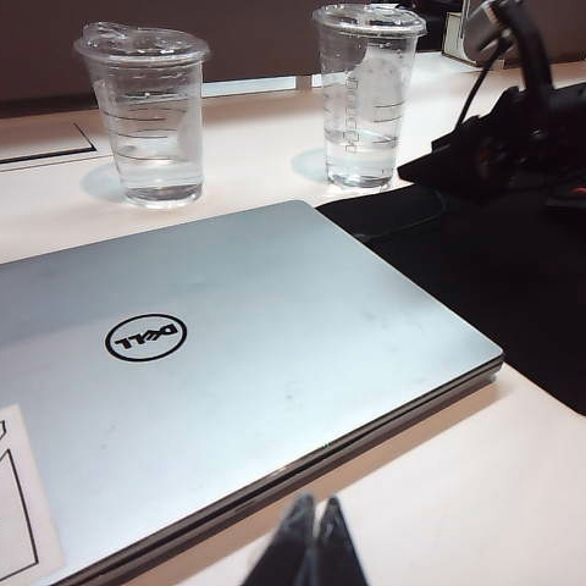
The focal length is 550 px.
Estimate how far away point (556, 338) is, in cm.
35.5
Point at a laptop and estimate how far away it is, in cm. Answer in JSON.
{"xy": [193, 366], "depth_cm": 28.3}
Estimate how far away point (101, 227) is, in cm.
43.3
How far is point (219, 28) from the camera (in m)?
0.694
